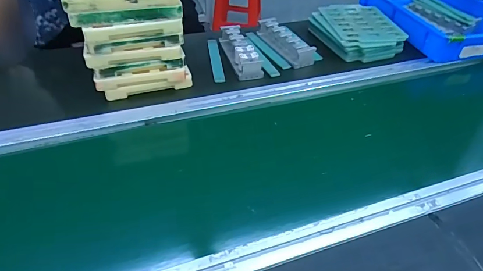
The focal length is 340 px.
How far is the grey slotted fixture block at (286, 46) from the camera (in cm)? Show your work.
Edges: (258, 21), (315, 61)
True size: about 17.6 cm
Size in the image = sqrt((315 - 258)^2 + (61 - 21)^2) = 70 px
Depth = focal length * true size / size in the image = 340 * 17.6 / 70 = 85.5 cm
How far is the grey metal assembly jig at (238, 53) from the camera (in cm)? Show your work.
Edges: (227, 26), (255, 79)
True size: about 14.6 cm
Size in the image = sqrt((255 - 227)^2 + (79 - 26)^2) = 60 px
Depth = focal length * true size / size in the image = 340 * 14.6 / 60 = 82.7 cm
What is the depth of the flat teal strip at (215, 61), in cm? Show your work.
Edges: (211, 39), (220, 83)
True size: about 11.0 cm
Size in the image = sqrt((220 - 211)^2 + (83 - 39)^2) = 45 px
Depth = focal length * true size / size in the image = 340 * 11.0 / 45 = 83.1 cm
